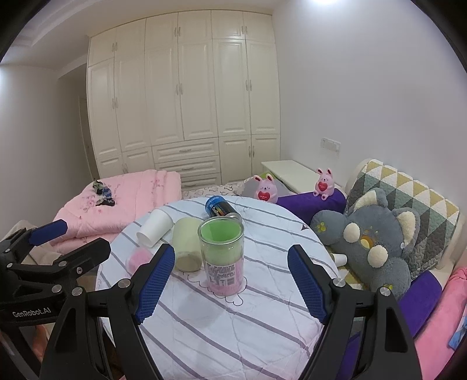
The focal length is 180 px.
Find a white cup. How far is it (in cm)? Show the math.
Position in the image: (159, 222)
Endpoints: (146, 220), (162, 236)
Size in pixels = √((162 - 146)² + (236 - 220)²) = 23 px
Real size ≈ 5.5 cm
Distance = focal length · real size / size in pixels = 180 · 5.5 / 23 = 43.0 cm
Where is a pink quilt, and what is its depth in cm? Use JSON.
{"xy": [137, 193], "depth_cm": 115.2}
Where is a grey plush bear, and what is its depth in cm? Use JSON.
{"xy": [376, 238], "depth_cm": 54.3}
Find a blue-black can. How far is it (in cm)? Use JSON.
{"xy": [218, 206], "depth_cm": 46.5}
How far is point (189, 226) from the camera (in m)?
0.373
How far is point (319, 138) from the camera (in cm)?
139.7
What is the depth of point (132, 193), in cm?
114.7
